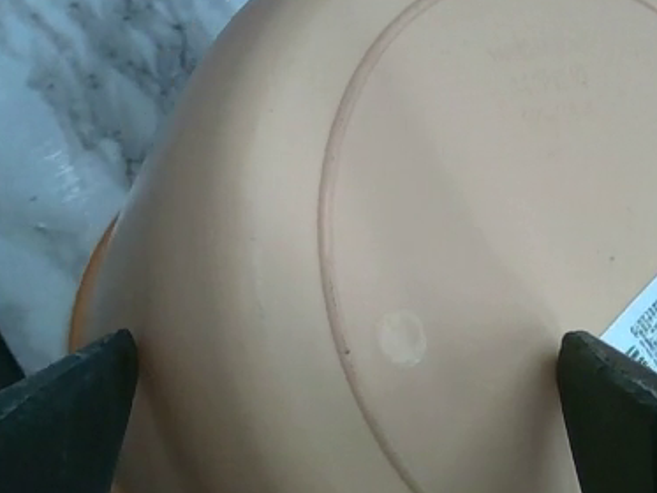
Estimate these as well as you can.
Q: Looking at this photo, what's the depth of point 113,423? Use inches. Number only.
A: 5.3
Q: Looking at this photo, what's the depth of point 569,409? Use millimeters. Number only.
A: 139
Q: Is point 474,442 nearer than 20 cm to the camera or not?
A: yes
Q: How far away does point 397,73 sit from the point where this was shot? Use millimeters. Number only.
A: 150
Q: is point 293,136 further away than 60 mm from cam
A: yes
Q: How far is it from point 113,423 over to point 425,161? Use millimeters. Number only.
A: 82
